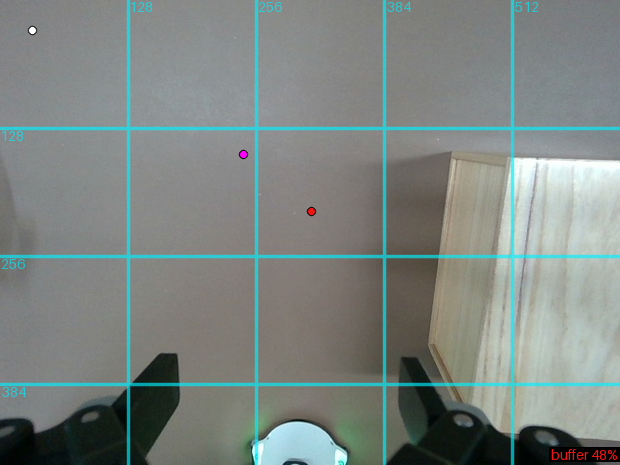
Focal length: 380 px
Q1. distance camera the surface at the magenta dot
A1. 0.620 meters

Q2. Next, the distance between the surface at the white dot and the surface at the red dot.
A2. 0.528 meters

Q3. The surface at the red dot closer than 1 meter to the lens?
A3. Yes

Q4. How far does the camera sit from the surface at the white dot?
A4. 0.592 meters

